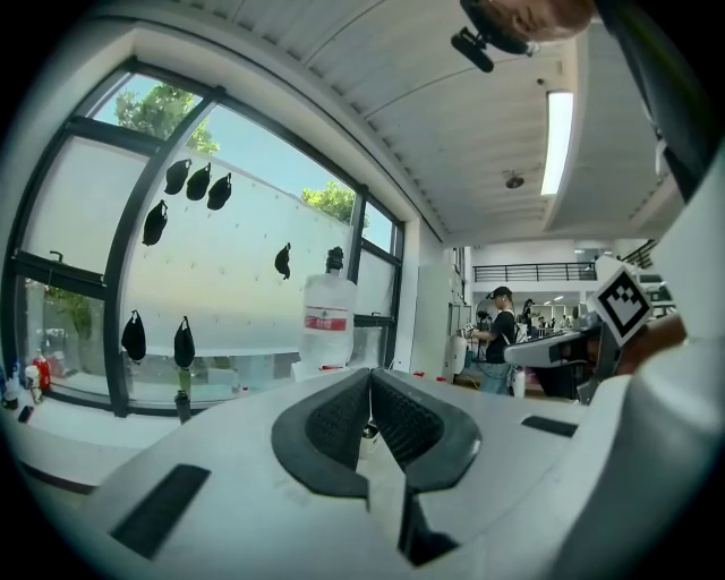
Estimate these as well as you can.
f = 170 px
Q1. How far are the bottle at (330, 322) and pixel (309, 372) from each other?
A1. 0.8 feet

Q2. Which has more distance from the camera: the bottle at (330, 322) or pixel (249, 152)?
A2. Pixel (249, 152)

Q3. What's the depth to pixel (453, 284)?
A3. 6.7 feet

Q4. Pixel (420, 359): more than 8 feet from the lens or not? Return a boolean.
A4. False

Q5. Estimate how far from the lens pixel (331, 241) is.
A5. 5.1 feet

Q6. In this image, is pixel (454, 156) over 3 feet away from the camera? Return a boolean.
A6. True

